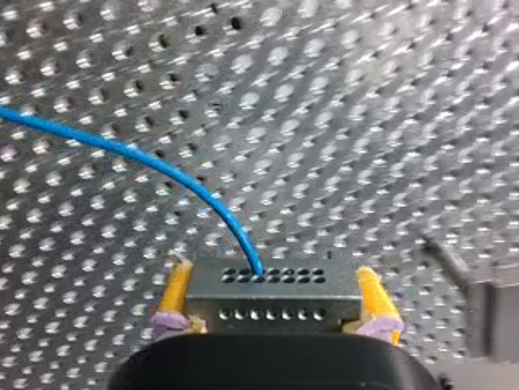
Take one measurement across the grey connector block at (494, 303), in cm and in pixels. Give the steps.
True size ≈ 4.0 cm
Edges: (486, 354), (501, 266)
Apparent size = sqrt((501 - 486)^2 + (354 - 266)^2) = 89 px
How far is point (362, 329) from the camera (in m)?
0.11
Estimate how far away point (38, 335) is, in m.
0.33
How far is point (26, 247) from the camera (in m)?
0.31
